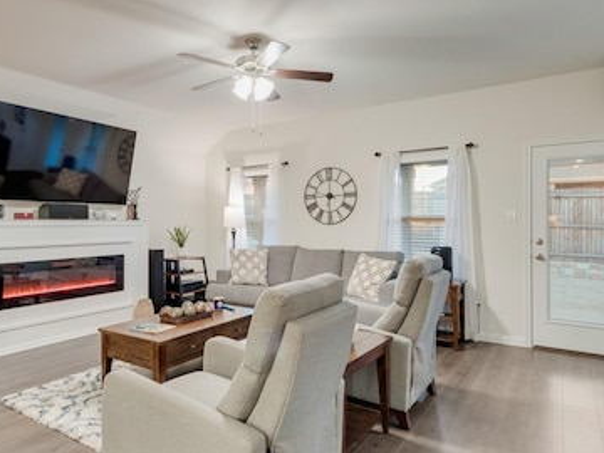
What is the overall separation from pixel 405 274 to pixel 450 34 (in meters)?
1.86

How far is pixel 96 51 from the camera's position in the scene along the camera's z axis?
337 centimetres

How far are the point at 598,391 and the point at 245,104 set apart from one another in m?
4.22

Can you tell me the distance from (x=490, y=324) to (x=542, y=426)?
2.00m

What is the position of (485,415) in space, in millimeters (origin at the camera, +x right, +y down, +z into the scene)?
(1176, 1230, 3032)

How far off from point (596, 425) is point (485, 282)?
200 centimetres

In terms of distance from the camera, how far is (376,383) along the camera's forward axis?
284cm

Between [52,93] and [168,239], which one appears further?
[168,239]

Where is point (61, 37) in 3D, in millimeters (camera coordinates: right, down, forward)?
(-1806, -1412, 3100)

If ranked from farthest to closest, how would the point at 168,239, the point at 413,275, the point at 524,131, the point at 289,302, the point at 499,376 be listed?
1. the point at 168,239
2. the point at 524,131
3. the point at 499,376
4. the point at 413,275
5. the point at 289,302

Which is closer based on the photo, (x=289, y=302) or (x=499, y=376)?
(x=289, y=302)

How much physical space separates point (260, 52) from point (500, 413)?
9.81 ft

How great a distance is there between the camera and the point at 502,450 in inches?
102

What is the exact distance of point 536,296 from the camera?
182 inches

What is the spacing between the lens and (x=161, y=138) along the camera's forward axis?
5791 millimetres

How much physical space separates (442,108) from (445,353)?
103 inches

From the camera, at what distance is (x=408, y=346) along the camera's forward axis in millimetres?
2753

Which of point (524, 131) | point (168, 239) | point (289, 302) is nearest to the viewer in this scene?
point (289, 302)

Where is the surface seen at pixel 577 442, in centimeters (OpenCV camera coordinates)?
(155, 123, 271)

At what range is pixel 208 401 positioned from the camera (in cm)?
191

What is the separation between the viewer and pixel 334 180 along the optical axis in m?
5.67

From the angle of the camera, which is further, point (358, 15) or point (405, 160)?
point (405, 160)

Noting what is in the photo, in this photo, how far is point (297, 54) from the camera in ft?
12.0
